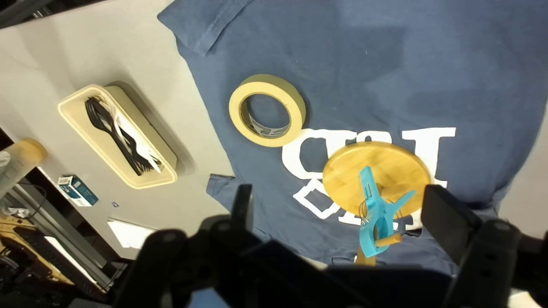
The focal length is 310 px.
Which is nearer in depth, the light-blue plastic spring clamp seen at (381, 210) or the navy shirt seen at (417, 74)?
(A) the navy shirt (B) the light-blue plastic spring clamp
(A)
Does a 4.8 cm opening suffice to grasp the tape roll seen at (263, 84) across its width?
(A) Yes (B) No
(B)
